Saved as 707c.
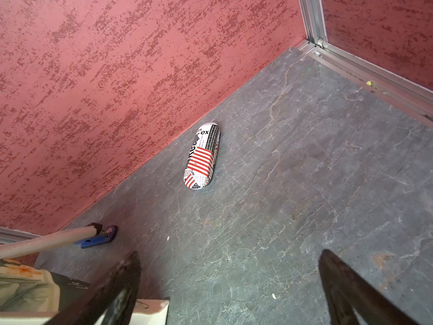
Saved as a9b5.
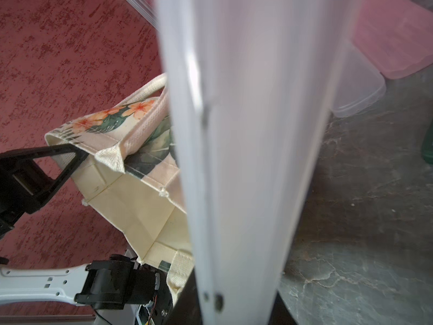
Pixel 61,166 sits 0.244 metres from the camera.
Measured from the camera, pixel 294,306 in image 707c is 0.214 metres away.
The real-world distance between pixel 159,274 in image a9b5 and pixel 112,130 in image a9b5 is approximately 0.390 metres.
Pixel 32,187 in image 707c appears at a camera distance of 0.618 metres.
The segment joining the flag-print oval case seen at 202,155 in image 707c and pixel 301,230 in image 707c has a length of 0.234 metres.
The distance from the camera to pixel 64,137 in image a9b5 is 0.200 metres.
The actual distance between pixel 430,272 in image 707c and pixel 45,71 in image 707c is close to 0.689 metres.
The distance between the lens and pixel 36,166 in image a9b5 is 0.232 metres.
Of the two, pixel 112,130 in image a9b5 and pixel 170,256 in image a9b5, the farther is pixel 170,256 in image a9b5.
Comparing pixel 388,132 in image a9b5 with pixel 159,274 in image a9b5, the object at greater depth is pixel 159,274 in image a9b5.
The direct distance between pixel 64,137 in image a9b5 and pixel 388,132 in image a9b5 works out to 0.385 metres.
